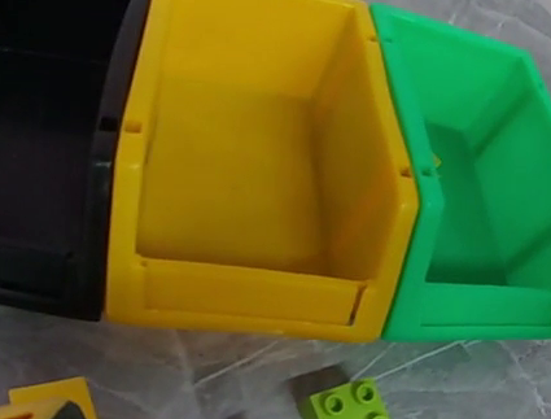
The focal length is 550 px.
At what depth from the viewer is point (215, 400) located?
23.2 centimetres

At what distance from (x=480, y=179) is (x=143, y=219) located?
22.1 centimetres

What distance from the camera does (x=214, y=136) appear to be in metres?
0.308

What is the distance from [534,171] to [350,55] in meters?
0.131

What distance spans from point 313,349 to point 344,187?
8.3 cm

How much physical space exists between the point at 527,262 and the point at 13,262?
27.1 cm

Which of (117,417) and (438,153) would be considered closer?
(117,417)

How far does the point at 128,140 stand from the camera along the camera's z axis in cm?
19.6

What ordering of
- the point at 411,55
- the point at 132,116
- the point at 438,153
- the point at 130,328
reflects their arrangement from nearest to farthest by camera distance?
the point at 132,116
the point at 130,328
the point at 411,55
the point at 438,153

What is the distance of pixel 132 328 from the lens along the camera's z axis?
0.239m

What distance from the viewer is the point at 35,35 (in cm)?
29.2

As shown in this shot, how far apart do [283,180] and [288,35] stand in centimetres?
8.3

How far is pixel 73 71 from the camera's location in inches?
11.98

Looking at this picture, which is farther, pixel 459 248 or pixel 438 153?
pixel 438 153

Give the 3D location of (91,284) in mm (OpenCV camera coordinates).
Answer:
(-71, 30, 201)

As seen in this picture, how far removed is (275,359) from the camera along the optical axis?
25.1cm

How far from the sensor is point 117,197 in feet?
0.634

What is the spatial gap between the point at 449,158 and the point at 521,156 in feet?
0.179

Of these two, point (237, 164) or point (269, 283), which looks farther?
point (237, 164)

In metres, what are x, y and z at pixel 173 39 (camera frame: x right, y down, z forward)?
(-0.060, -0.096, 0.301)

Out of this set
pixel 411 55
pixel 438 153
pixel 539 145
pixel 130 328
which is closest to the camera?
pixel 130 328

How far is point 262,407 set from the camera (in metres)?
0.236

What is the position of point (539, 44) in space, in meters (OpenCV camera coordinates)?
(0.275, -0.170, 0.503)
